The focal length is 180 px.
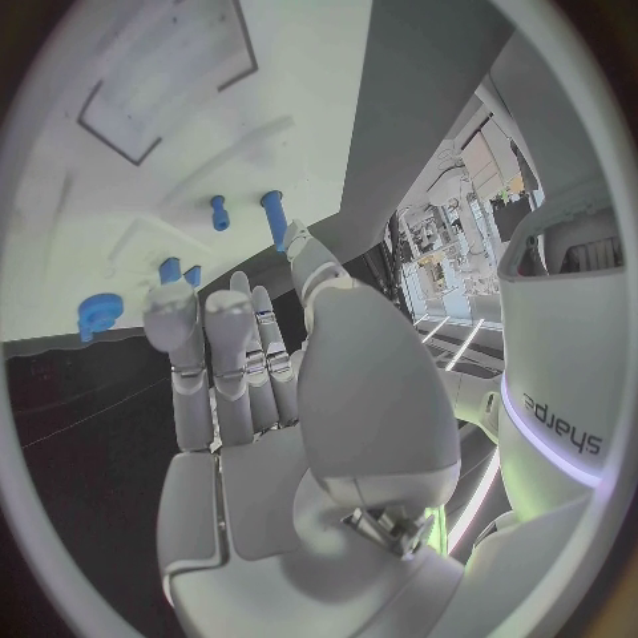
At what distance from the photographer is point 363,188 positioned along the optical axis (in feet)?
0.709

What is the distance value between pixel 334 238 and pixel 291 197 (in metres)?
0.200

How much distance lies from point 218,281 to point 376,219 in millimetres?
338

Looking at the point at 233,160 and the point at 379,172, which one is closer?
the point at 233,160

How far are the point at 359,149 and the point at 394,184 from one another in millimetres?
128

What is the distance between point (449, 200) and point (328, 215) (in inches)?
114.34

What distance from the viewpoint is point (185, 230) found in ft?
0.421

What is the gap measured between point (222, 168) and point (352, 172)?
141 millimetres

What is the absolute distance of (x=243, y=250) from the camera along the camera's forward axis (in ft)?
0.739

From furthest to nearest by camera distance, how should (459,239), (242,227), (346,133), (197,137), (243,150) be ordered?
(459,239), (242,227), (346,133), (243,150), (197,137)

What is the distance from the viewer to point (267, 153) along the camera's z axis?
10.7cm

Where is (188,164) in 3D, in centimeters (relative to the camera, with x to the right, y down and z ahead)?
(-7.8, -7.7, 8.0)

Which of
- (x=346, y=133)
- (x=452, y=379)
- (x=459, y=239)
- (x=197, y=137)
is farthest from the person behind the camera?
(x=459, y=239)

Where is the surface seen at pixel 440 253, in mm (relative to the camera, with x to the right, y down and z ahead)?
(2311, -948, 2705)

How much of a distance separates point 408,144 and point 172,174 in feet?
0.757

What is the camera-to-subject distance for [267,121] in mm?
84

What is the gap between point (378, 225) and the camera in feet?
1.340

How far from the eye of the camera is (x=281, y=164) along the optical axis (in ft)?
0.403

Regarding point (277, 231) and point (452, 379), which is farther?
point (452, 379)

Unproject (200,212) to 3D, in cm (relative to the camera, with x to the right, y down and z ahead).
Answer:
(-9.2, -7.0, 12.0)

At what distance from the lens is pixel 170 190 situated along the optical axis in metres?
0.088

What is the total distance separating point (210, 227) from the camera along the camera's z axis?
0.145m

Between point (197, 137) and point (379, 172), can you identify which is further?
point (379, 172)
